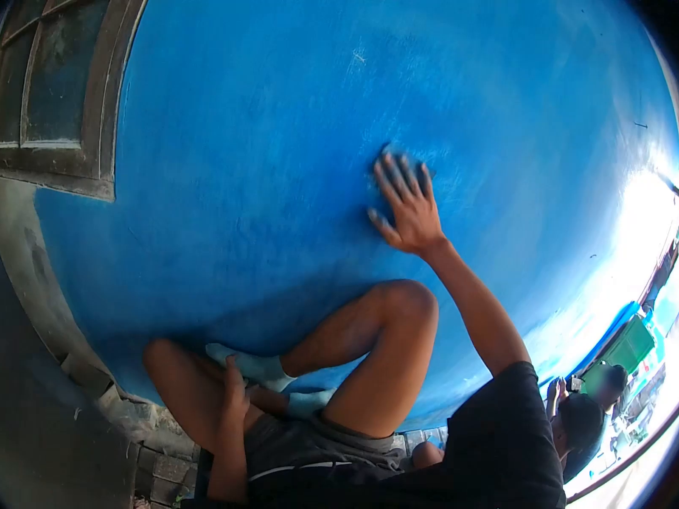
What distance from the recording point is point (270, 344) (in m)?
0.568

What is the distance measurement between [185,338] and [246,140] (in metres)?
0.467

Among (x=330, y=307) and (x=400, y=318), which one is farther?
(x=330, y=307)

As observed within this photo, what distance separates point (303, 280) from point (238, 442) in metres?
0.346

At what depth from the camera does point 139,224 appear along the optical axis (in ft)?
1.252

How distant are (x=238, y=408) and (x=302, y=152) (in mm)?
466

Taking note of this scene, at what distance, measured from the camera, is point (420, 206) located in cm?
39.9

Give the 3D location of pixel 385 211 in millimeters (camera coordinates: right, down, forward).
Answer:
(75, -70, 413)

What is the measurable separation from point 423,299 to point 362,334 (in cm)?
12.8

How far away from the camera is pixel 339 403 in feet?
1.520

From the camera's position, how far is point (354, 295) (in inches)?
20.56

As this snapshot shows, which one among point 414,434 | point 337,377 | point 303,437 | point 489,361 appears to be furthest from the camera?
point 414,434

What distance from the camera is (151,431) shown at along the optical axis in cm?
65.6

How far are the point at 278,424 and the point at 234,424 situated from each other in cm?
10.8

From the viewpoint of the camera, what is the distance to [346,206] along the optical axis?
1.368ft

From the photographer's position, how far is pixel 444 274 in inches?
15.63

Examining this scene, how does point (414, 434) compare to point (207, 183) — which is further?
point (414, 434)

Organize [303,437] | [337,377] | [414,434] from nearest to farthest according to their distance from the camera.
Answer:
[303,437], [337,377], [414,434]

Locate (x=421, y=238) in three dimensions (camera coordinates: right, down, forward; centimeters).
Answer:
(13.3, -2.6, 41.1)

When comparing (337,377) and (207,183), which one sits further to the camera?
(337,377)

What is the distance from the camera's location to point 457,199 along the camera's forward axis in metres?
0.426

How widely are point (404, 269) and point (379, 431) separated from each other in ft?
1.088

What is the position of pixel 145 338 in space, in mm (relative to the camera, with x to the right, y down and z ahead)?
(-499, 220, 513)
